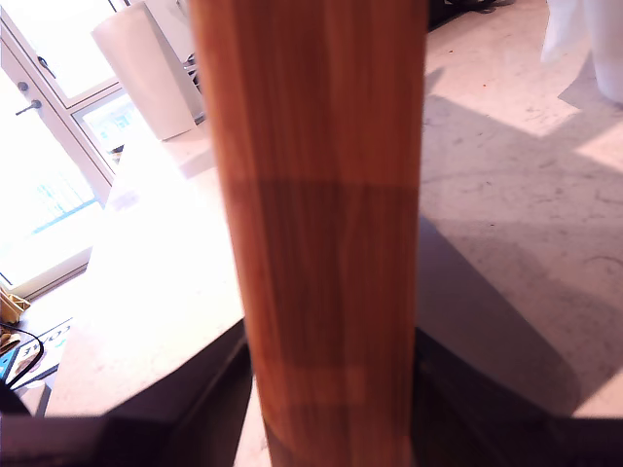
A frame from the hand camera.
What distance is there between the spot at [76, 396] and the spot at [80, 115], in inches? Tell me briefly. roughly 105.7 inches
What distance is there between the spot at [133, 174] and the spot at [458, 128], in inches? Tell me briefly. roughly 21.3 inches
What distance is there between the spot at [54, 292] and the spot at [7, 26], in inches? Tell me briefly. roughly 56.0 inches
Estimate depth: the spot at [133, 174]. Use inches. Tell me briefly. Looks like 28.4 inches.
Work out how far the spot at [76, 396] is from the camera's viewpoint. Use inches. Tell me briefly. Roughly 11.3 inches from the viewpoint.
Depth to the spot at [54, 292], please. Use inches. Answer in a sentence. The depth is 99.0 inches.
How far does the camera sit from the spot at [458, 128], in inches? Answer in a sentence. Its depth is about 14.8 inches.
How much distance separates the camera from the spot at [80, 115], in inches? Tell me briefly. Close to 100.5 inches.
